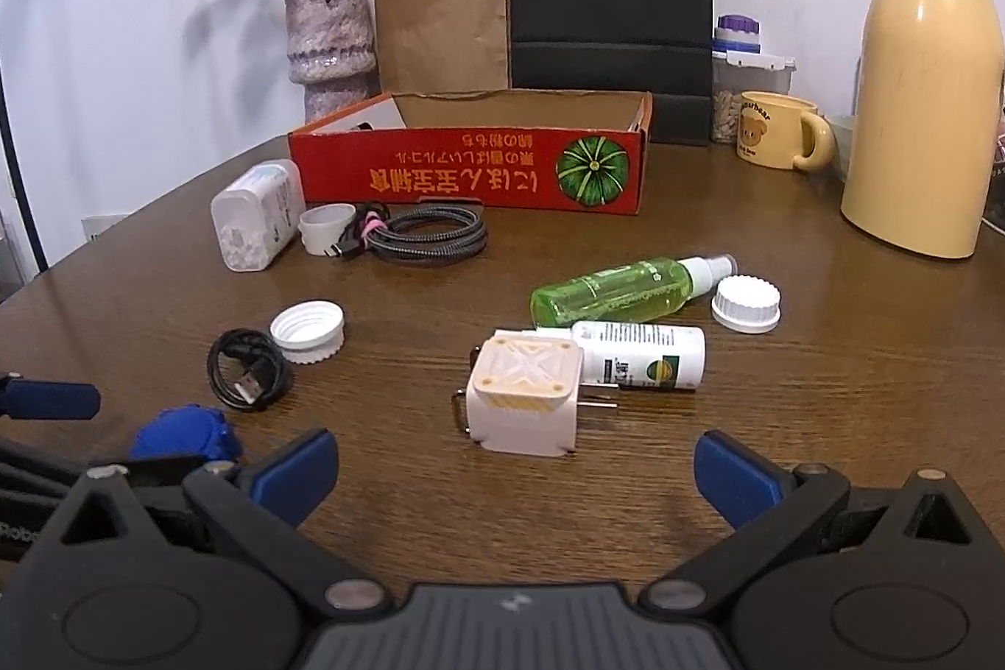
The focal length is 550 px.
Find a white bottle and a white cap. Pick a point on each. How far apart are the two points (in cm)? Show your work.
White bottle: at (621, 353), depth ~ 23.5 cm
White cap: at (743, 302), depth ~ 28.1 cm
Difference in the image plane ~ 8.1 cm
Depth difference = 28.1 - 23.5 = 4.6 cm
Total distance = sqrt(difference in the image plane**2 + depth difference**2) = sqrt(8.1**2 + 4.6**2) = 9.3 cm
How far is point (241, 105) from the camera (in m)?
0.869
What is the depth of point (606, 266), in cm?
35.9
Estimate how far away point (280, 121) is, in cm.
87.1
